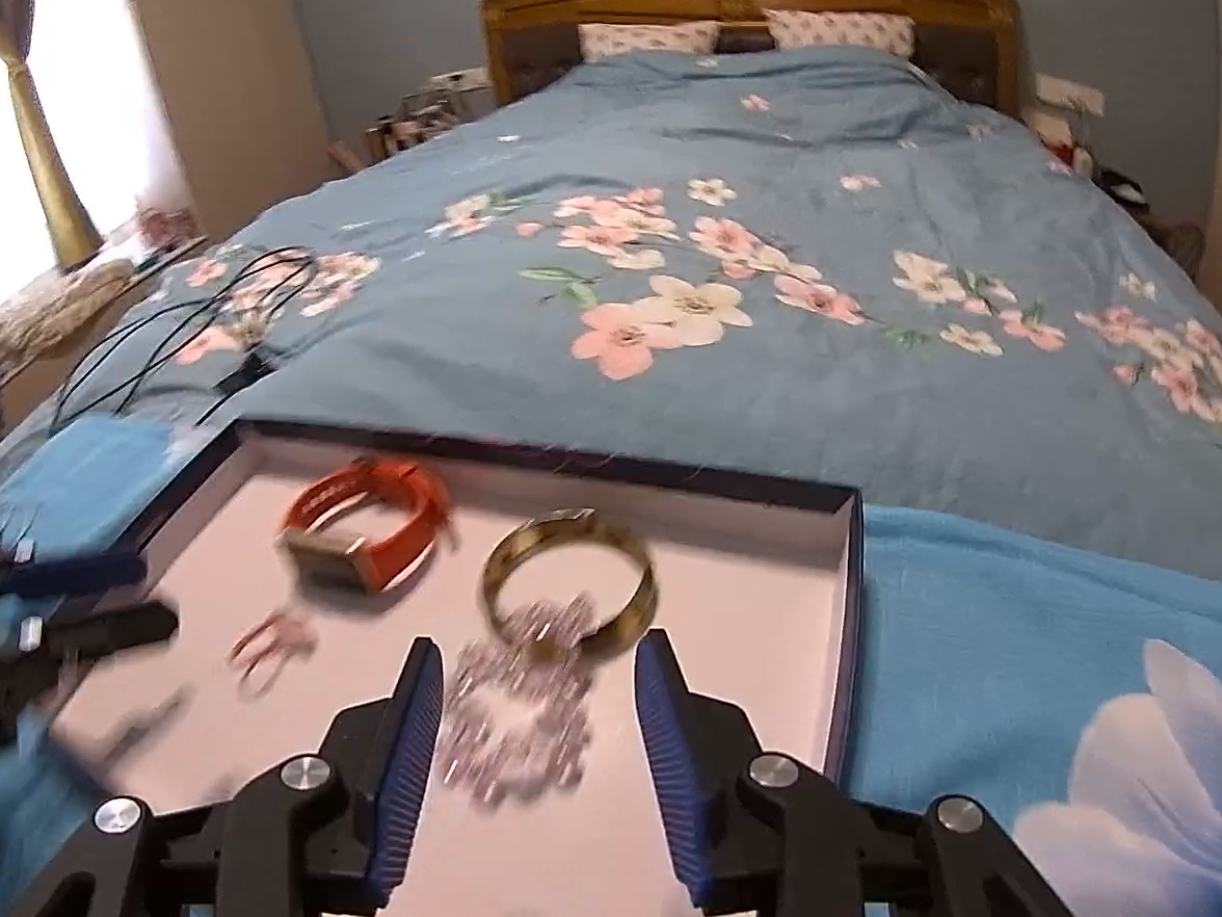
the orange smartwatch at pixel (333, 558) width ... 6.8 cm.
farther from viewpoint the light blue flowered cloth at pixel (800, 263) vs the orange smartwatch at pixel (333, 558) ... The light blue flowered cloth.
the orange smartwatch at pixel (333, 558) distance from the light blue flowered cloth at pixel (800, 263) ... 57.8 cm.
